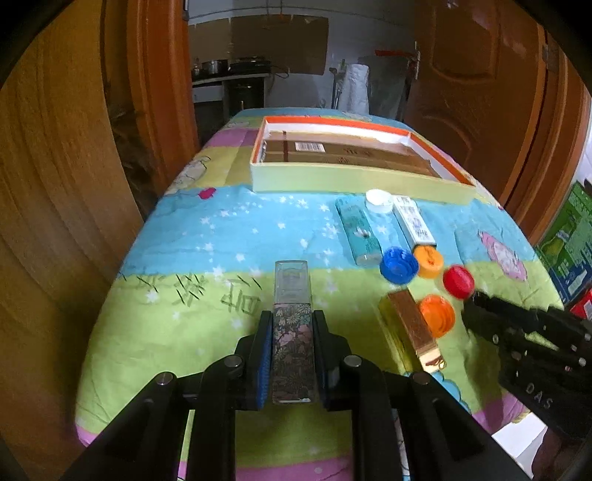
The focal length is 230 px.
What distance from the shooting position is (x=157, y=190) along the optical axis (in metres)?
0.239

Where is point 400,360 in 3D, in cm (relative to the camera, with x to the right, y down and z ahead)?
(6.7, 6.4, 12.0)

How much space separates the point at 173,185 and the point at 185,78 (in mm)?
175

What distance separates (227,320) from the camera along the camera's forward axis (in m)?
0.134

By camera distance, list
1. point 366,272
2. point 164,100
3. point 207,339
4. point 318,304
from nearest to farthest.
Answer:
point 207,339 → point 318,304 → point 366,272 → point 164,100

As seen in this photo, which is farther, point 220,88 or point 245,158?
point 220,88

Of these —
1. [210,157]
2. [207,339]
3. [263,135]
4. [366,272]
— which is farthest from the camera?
[263,135]

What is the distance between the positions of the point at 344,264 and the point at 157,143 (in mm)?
266

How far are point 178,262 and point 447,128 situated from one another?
3.431 ft

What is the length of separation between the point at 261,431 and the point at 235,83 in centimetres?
197.1

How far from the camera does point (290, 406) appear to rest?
10.3 cm

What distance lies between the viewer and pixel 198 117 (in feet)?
5.053

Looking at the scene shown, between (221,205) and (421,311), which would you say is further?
(221,205)

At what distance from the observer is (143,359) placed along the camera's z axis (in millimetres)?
109

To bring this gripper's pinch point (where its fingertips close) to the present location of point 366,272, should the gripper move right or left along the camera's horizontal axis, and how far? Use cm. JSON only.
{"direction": "right", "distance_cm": 5.6}

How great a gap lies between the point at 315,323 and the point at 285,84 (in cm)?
228.6

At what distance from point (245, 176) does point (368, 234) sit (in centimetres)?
16.1

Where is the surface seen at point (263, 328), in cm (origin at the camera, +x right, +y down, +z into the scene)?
(-1.3, 3.1, 9.7)

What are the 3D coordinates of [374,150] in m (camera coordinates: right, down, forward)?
(0.133, -0.176, 0.325)

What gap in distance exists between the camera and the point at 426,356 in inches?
4.17

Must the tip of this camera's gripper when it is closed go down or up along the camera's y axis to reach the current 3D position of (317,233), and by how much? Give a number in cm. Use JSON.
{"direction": "up", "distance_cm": 5.6}

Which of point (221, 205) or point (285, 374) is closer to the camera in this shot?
point (285, 374)

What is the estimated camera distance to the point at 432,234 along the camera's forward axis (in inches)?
7.89

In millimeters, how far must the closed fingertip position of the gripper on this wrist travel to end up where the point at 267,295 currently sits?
27

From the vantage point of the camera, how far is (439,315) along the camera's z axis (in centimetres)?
13.5

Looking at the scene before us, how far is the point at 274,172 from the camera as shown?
0.716 ft

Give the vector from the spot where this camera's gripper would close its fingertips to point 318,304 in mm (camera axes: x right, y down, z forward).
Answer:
(17, -4, 17)
